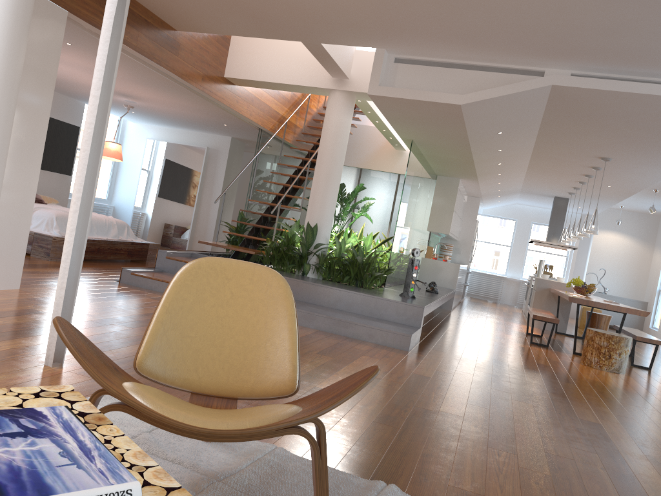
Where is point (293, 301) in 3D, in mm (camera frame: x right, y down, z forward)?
(-138, 200, 2127)

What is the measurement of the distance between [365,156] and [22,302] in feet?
25.2

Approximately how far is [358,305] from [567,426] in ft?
8.73

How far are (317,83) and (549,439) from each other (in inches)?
190

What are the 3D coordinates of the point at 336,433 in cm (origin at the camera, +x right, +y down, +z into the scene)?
(3, 86, 265)

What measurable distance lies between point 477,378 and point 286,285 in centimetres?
286

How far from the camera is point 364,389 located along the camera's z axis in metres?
3.54

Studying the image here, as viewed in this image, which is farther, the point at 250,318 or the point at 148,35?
the point at 148,35

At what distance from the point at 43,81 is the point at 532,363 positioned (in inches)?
201

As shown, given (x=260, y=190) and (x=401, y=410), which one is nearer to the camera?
(x=401, y=410)

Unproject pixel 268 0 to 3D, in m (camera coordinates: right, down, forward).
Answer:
(-0.51, -2.04, 4.72)

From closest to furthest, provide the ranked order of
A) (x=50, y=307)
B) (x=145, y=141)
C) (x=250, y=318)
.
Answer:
(x=250, y=318), (x=50, y=307), (x=145, y=141)

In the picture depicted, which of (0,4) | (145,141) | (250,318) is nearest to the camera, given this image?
(250,318)

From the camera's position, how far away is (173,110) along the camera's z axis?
29.0 ft

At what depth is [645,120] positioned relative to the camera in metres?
5.46

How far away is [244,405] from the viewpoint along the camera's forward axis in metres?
2.80

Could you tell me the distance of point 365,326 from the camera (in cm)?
525

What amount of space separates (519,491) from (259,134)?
280 inches

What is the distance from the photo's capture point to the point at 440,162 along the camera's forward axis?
856 centimetres

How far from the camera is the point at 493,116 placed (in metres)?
5.72

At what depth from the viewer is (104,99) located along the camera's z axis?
2.90 meters

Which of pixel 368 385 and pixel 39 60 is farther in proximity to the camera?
pixel 39 60

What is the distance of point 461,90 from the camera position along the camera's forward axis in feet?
17.4
